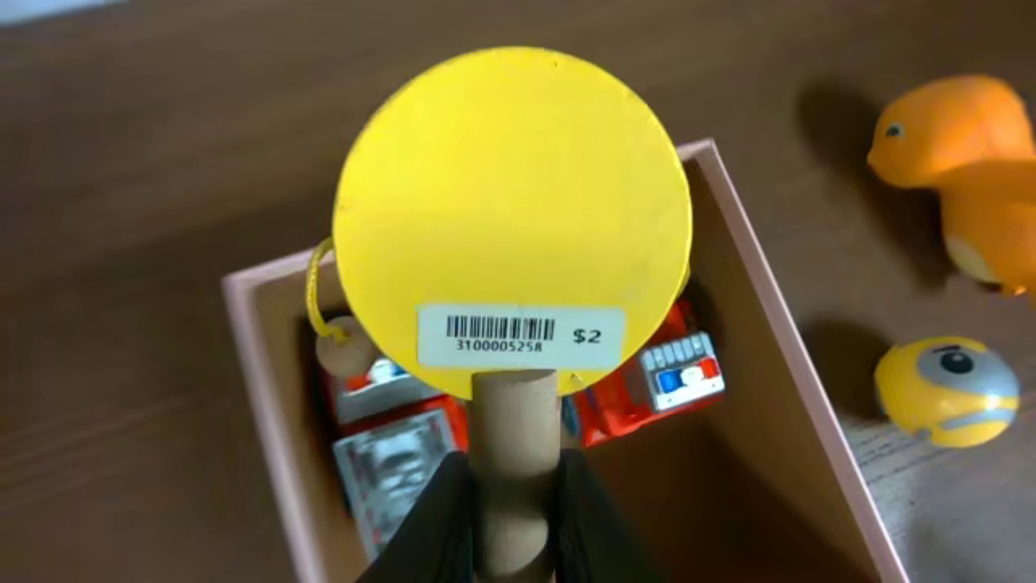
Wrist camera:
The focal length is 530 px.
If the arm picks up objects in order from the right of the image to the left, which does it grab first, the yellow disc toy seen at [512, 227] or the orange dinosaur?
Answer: the orange dinosaur
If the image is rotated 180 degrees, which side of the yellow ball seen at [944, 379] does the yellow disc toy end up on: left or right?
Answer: right
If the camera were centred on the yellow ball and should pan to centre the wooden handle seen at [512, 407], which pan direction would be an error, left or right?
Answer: right
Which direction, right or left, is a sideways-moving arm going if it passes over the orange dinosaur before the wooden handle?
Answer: left
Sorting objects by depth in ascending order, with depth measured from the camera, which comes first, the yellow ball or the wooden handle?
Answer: the wooden handle
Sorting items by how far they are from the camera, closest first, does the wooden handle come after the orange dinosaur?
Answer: no
